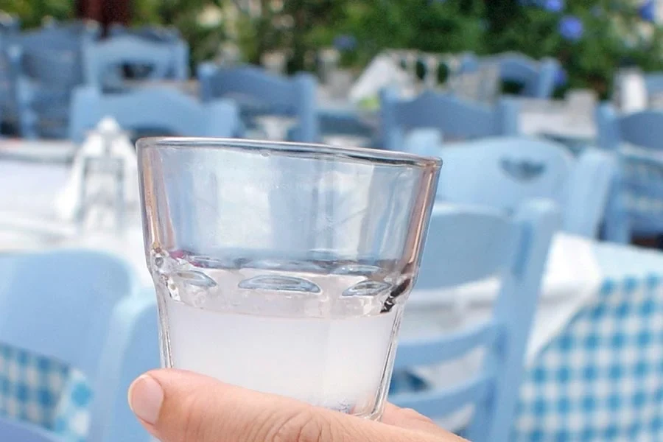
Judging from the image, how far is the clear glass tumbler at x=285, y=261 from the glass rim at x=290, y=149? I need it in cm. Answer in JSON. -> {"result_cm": 3.1}
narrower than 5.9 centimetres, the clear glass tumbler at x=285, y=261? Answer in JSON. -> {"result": false}
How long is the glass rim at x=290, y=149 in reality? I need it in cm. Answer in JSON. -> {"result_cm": 7.9}
